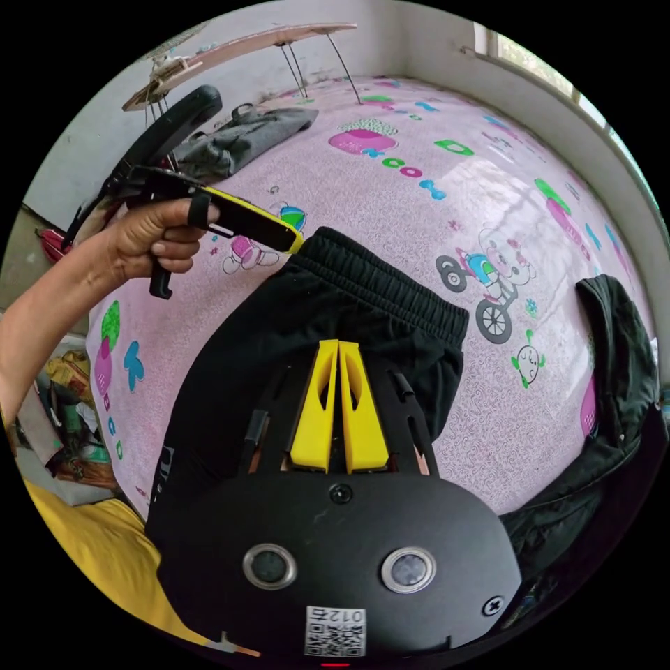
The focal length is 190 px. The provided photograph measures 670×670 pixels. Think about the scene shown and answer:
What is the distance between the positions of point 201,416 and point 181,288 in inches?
8.20

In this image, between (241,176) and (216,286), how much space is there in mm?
269

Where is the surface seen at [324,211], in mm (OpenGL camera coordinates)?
(-17, 181, -236)

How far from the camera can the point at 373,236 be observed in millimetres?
219

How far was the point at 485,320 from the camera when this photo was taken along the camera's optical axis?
0.608 ft

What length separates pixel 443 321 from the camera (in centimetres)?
15.8

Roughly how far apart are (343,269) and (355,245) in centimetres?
2.6

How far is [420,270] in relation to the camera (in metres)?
0.204

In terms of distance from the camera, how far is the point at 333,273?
0.160 meters

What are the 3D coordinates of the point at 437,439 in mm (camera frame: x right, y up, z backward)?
(103, -98, -169)

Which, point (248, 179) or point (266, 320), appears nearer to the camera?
point (266, 320)

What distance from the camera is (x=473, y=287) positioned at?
193mm

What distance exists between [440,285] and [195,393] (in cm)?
29.0

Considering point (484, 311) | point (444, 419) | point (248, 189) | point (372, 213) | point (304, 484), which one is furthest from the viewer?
point (248, 189)

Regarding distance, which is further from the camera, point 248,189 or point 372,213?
point 248,189

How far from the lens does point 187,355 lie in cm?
22.1

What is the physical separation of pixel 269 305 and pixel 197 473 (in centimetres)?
21.5

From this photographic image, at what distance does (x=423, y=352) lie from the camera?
148 millimetres

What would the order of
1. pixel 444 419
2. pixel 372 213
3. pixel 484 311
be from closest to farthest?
pixel 444 419 → pixel 484 311 → pixel 372 213

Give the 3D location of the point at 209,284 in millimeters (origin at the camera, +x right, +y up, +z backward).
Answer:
(-181, 81, -237)

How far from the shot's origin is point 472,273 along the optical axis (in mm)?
196

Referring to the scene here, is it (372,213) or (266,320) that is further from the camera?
(372,213)

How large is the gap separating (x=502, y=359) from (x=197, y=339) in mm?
377
